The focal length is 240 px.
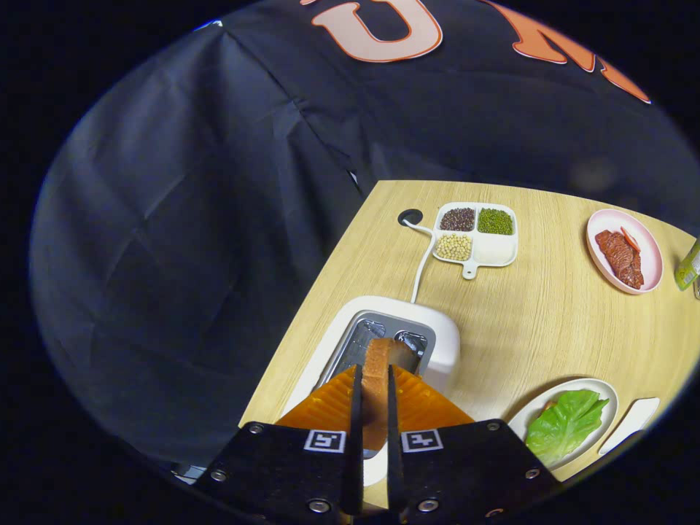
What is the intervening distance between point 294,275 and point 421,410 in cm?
88.4

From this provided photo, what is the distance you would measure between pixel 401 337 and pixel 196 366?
76.0cm

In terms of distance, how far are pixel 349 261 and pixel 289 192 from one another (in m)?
0.473

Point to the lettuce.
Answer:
(565, 425)

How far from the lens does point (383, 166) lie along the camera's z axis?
84.7 cm

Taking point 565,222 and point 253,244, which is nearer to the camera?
point 565,222

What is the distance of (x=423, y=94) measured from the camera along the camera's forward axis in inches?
18.04

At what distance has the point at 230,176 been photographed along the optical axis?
2.167 feet

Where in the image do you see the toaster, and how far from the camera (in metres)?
(446,343), 0.165 metres

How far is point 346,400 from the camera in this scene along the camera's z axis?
0.096 metres

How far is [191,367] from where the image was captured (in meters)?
0.581

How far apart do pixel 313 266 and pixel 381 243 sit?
0.504 meters

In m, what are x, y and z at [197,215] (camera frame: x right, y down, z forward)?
(-0.460, -0.163, 0.598)

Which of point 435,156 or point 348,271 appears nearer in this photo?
point 348,271

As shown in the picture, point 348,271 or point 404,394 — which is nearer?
point 404,394

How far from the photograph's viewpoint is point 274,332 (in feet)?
2.817

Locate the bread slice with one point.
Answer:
(380, 364)

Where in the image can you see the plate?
(592, 384)

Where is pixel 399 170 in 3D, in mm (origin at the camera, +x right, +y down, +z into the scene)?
(177, -397, 819)

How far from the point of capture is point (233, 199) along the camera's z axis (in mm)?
691

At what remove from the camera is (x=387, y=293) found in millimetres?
432
